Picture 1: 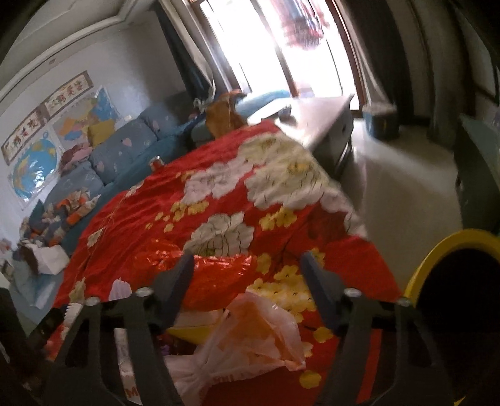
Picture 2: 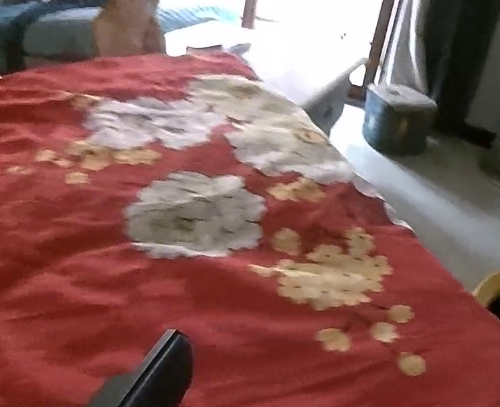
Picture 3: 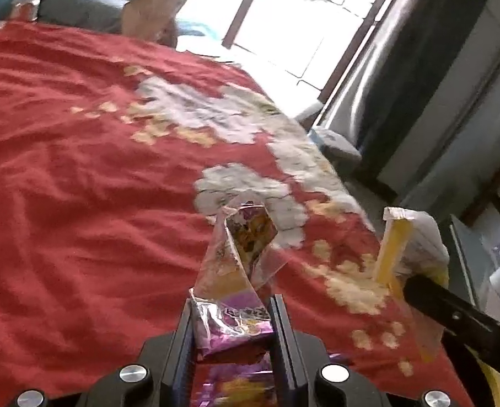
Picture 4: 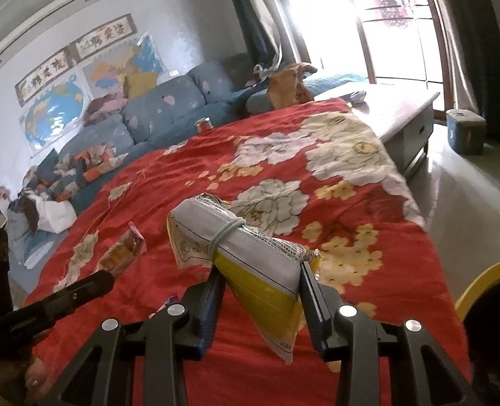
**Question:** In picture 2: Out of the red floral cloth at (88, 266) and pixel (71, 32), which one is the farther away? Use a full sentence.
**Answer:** As for the red floral cloth at (88, 266) and pixel (71, 32), the farther away is pixel (71, 32).

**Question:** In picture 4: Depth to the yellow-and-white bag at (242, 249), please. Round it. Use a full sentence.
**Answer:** The yellow-and-white bag at (242, 249) lies at roughly 11 cm from the camera.

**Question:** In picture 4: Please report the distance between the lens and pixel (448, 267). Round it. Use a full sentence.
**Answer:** The camera is separated from pixel (448, 267) by 58 cm.

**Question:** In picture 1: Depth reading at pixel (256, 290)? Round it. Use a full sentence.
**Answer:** The z-distance from the camera to pixel (256, 290) is 18 cm.

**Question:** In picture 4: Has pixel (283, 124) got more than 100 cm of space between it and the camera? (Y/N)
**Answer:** N

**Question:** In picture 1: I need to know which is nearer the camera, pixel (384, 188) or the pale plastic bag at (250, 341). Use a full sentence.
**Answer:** Out of pixel (384, 188) and the pale plastic bag at (250, 341), closest to the camera is the pale plastic bag at (250, 341).

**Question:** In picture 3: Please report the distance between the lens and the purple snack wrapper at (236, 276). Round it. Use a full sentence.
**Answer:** The purple snack wrapper at (236, 276) appears at a camera distance of 11 cm.

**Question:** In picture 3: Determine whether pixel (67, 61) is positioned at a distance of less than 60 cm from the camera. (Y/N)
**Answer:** Y

